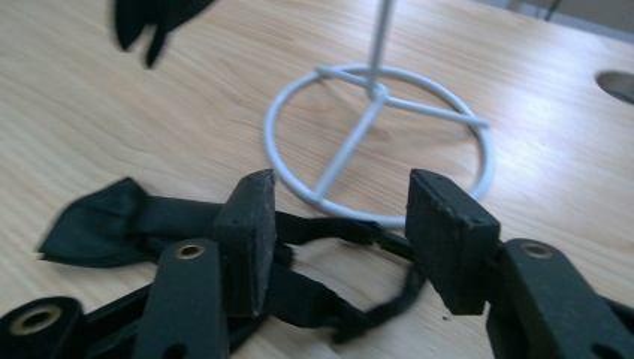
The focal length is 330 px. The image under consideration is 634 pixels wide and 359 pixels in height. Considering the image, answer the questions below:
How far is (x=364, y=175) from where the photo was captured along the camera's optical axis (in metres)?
0.178

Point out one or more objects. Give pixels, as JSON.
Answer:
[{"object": "black bow tie", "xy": [97, 217]}]

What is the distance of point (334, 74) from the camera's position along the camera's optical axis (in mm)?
215

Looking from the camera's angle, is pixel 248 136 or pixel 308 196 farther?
pixel 248 136

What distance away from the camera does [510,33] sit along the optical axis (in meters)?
0.295

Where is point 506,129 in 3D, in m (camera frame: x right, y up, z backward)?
(0.123, 0.032, -0.209)

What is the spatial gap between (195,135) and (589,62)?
319 millimetres

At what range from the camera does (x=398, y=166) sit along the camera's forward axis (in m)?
0.183

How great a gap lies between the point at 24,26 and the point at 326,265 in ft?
1.027

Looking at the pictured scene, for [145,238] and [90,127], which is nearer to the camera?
[145,238]

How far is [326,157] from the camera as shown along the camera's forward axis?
0.185m

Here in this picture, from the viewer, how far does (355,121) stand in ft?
0.675

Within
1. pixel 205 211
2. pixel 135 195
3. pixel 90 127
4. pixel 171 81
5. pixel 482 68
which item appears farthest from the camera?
pixel 482 68

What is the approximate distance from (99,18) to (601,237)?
1.265 feet

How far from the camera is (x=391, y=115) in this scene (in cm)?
21.1

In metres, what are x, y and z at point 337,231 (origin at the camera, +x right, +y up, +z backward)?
(0.009, -0.022, -0.139)

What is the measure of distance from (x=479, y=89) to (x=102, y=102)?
0.258m

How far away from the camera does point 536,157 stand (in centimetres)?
19.4
